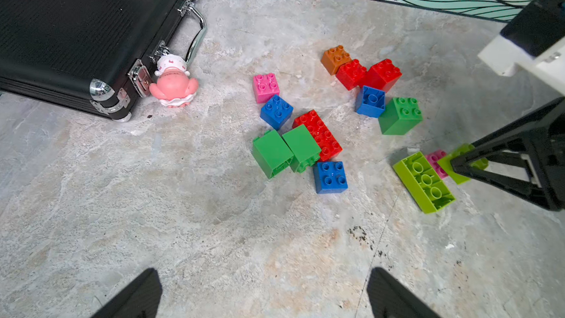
If the photo were mistakenly rotated 180 degrees and then flipped top-to-bottom, which side of centre would the upturned blue brick seen at (370, 101) be on, right or left?
[a] left
[b] right
Answer: a
If the upright green brick seen at (400, 115) were moved across to the opposite side of the gripper, which way would it go in the image, left or right?
[a] left
[b] right
Answer: a
To place a caption next to the long red brick seen at (319, 134) inside the gap between the long red brick seen at (319, 134) and the gripper, should it sit to the right or left of the long red brick seen at (319, 134)?
[a] right
[b] left
Answer: b
